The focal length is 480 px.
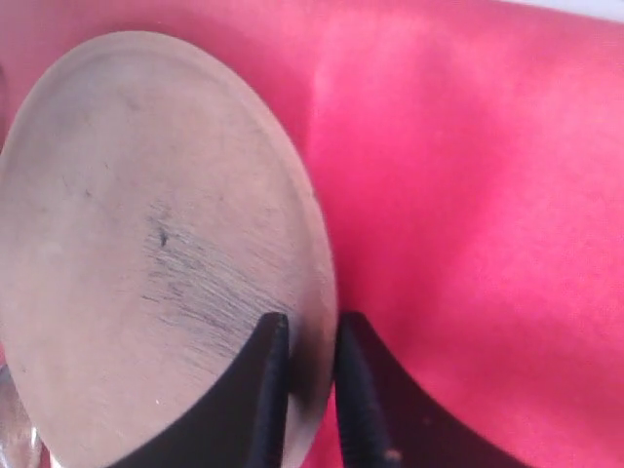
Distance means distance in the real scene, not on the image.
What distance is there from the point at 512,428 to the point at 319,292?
0.047 meters

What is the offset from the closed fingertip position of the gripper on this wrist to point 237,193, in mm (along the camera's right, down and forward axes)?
(-20, -39, 2)

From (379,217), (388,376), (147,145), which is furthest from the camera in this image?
(147,145)

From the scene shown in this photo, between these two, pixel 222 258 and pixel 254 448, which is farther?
pixel 222 258

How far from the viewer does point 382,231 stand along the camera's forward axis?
10.6 cm

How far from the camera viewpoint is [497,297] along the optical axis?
0.313 feet

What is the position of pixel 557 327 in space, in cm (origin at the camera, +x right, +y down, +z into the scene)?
(4.6, 2.1, 9.1)

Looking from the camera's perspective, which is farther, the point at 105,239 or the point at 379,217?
the point at 105,239

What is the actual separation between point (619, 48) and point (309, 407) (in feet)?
0.309

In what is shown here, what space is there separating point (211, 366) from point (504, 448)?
0.239 feet

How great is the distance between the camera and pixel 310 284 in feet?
0.368

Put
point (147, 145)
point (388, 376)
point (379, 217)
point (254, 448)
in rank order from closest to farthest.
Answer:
point (254, 448), point (388, 376), point (379, 217), point (147, 145)

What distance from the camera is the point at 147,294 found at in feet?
0.461

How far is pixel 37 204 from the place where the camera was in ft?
0.537

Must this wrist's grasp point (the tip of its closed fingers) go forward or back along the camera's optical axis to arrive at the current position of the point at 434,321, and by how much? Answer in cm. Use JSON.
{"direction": "back", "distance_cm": 1.8}

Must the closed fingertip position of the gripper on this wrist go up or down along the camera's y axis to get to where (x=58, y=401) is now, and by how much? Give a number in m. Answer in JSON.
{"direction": "down", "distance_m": 0.029}

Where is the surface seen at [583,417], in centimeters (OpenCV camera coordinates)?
(5.0, 3.7, 8.9)

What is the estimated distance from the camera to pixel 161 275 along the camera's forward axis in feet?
0.451

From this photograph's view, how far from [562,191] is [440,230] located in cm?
2.4

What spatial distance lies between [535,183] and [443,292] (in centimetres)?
2.8

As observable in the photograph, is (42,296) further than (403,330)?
Yes

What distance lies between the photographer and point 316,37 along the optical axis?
0.111 meters

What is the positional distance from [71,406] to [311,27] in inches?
5.51

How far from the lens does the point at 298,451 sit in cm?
11.6

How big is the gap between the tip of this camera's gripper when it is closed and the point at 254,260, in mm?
27

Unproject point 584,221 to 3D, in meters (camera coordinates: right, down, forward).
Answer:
(0.049, 0.001, 0.087)

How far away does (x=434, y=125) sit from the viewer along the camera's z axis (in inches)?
3.92
